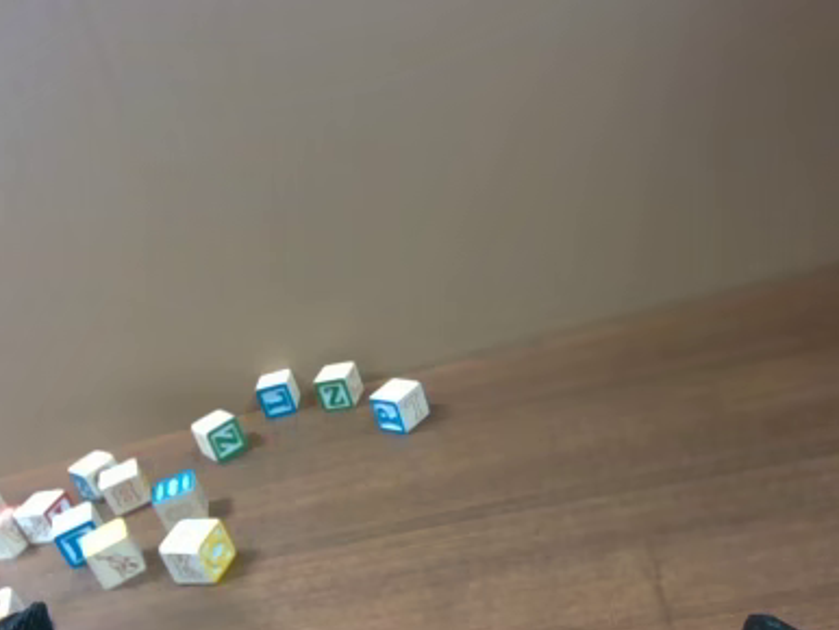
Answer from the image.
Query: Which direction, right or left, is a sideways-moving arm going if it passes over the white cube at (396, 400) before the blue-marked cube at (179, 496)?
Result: left
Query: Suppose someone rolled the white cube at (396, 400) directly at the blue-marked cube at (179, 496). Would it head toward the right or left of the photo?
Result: left
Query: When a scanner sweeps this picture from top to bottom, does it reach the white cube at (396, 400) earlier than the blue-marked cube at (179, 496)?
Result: yes
